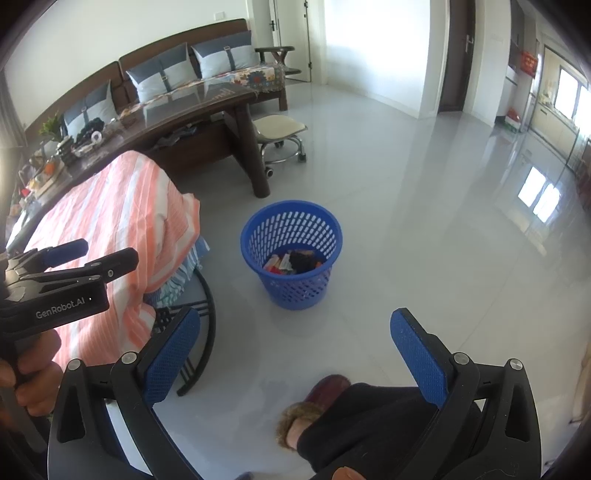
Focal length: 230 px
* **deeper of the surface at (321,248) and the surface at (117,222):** The surface at (321,248).
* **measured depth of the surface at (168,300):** 18.0 inches.
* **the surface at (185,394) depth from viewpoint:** 21.3 inches.
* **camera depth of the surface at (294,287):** 22.1 inches.
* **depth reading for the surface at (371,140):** 52.4 inches.
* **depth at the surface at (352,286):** 28.9 inches.
